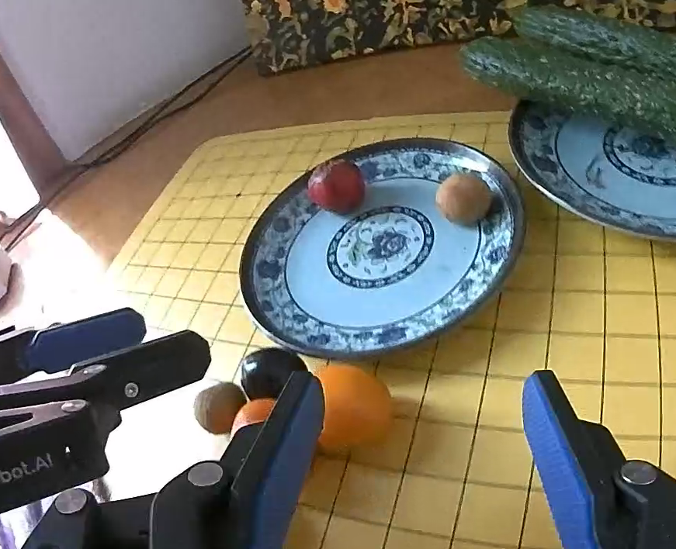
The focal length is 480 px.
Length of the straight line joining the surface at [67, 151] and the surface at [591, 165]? 605 mm
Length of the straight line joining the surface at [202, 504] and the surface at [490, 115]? 292 mm
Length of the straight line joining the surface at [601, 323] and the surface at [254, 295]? 164 mm
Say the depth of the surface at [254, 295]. 240 mm
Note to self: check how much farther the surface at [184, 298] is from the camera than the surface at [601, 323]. 103 mm
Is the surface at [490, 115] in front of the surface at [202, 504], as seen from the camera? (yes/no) no
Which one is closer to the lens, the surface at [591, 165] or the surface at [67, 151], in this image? the surface at [591, 165]
